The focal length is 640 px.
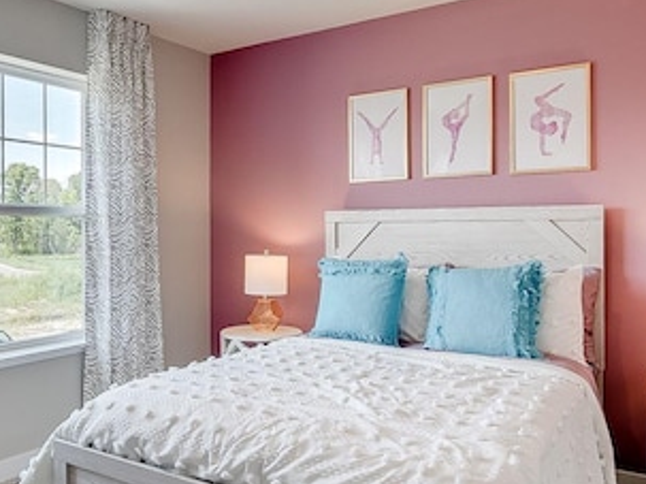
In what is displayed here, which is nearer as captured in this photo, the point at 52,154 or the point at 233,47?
the point at 52,154

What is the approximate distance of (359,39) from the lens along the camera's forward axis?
3.95 meters

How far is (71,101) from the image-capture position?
3.56 metres

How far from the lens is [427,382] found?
2.47 m

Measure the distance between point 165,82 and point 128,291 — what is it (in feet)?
4.67

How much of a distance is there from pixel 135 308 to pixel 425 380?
191cm

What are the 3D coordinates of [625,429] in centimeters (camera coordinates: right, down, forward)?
(141, 89, 332)

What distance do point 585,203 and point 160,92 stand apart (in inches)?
100

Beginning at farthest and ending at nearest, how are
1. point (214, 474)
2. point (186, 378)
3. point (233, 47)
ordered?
point (233, 47) → point (186, 378) → point (214, 474)

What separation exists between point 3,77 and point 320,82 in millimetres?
1894

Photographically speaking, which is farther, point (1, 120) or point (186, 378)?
point (1, 120)

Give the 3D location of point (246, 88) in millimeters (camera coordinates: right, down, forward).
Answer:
(-542, -1050, 4351)

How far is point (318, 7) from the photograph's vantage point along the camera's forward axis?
3.63 meters

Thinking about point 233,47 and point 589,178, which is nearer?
point 589,178

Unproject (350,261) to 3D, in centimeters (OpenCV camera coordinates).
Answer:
(13, 10, 363)

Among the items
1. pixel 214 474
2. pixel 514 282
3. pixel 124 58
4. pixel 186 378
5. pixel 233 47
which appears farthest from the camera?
pixel 233 47

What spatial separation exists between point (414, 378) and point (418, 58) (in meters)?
2.00

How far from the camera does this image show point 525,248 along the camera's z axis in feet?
11.3

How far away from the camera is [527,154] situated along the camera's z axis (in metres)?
3.51

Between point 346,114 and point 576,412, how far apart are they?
7.29ft

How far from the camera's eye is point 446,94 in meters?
3.68

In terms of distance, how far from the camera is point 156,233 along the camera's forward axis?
3.87 m

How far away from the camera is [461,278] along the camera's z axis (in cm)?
314
